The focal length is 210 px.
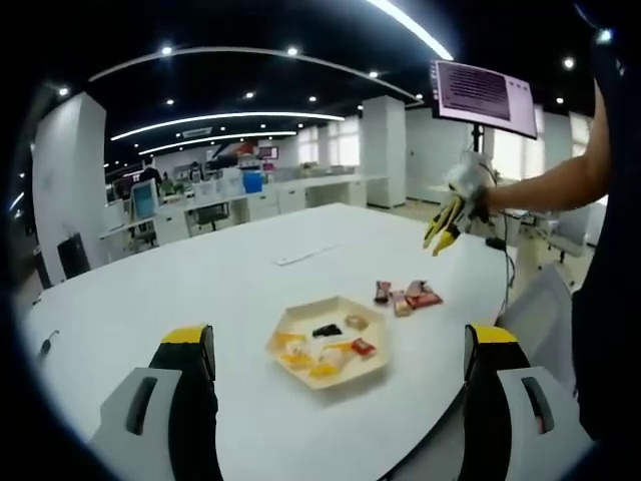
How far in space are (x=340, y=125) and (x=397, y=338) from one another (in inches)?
245.81

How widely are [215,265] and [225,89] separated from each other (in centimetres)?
438.4

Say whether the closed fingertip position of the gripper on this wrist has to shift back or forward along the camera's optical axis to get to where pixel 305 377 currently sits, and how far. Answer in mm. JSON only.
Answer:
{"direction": "forward", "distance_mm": 142}

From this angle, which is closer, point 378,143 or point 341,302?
point 341,302

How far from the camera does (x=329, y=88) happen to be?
389.2 centimetres

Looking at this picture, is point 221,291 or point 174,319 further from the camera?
point 221,291

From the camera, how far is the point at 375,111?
4095mm

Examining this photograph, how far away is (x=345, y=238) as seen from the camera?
0.859m

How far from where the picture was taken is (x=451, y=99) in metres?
0.714

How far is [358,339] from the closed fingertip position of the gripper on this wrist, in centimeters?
25.6

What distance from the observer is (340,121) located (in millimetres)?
5510

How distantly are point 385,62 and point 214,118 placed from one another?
4.628 metres

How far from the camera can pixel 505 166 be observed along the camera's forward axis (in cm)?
291.9

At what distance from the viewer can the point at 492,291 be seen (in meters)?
0.444

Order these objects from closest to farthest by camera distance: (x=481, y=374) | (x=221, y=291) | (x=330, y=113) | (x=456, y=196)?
(x=481, y=374)
(x=456, y=196)
(x=221, y=291)
(x=330, y=113)

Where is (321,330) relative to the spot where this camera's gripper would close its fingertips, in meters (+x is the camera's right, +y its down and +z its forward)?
(-0.025, 0.122, 0.248)

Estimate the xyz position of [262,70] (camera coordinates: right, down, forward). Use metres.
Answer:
(-1.308, -3.023, 2.754)

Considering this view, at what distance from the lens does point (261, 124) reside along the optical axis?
5.653 m

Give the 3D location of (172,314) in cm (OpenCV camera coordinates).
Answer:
(-41.6, 19.3, 39.6)

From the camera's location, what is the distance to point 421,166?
179.91 inches

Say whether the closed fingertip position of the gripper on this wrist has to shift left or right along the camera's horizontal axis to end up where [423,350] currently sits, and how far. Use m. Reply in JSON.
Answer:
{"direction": "right", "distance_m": 0.161}

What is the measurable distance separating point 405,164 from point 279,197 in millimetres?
3252

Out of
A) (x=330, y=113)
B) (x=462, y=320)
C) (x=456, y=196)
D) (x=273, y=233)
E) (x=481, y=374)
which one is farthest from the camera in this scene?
(x=330, y=113)

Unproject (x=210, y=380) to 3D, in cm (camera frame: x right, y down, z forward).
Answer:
(-5.9, 6.7, 7.0)

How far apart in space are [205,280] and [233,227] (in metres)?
0.571

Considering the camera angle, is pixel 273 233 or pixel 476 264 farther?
pixel 273 233

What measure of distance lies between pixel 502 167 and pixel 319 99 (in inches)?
175.39
